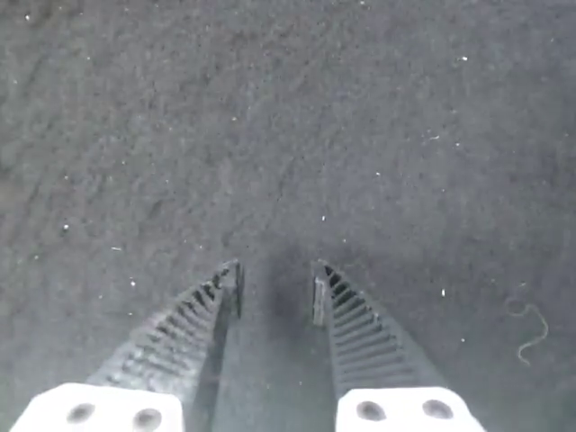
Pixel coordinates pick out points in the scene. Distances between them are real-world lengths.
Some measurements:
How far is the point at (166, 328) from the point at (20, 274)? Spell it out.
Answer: nine centimetres
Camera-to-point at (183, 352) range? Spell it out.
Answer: nine centimetres
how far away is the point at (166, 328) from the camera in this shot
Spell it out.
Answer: ten centimetres
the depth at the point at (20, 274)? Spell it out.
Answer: sixteen centimetres
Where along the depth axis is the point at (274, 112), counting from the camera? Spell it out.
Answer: sixteen centimetres
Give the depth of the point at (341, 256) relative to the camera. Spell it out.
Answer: fifteen centimetres
